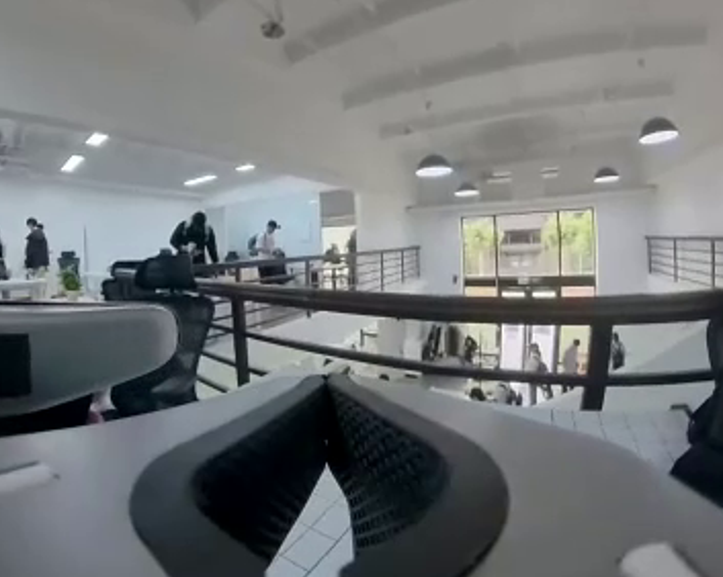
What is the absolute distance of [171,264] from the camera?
1319 millimetres

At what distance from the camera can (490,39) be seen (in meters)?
3.002

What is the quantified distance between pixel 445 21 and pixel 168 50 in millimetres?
3078

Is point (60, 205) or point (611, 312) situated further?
point (60, 205)

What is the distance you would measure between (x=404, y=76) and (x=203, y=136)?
10.150 feet

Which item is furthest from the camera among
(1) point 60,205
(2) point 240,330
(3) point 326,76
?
(1) point 60,205

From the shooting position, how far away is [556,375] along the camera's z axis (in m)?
0.830

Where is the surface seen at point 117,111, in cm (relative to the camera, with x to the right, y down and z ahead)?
(-208.1, -142.0, 185.7)

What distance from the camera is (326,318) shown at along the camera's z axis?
4.796 m

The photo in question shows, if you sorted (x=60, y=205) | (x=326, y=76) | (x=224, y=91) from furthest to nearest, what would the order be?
(x=60, y=205) → (x=326, y=76) → (x=224, y=91)

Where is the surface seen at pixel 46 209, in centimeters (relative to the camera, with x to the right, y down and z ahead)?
(-601.0, -117.5, 404.5)

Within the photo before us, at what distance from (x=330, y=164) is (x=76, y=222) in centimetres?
525.1

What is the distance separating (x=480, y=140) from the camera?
5421 mm

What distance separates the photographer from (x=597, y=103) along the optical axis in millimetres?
3713

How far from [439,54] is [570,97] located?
2.370m

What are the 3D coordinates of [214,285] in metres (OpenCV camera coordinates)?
(-0.704, 0.005, 1.397)

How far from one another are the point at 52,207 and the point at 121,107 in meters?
4.496

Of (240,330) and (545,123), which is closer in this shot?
(240,330)

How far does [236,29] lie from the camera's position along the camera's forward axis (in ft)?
7.637

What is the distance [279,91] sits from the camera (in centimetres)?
336.1

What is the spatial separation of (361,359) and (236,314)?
64.6 cm

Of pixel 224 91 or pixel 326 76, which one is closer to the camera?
pixel 224 91

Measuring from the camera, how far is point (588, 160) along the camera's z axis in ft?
16.384
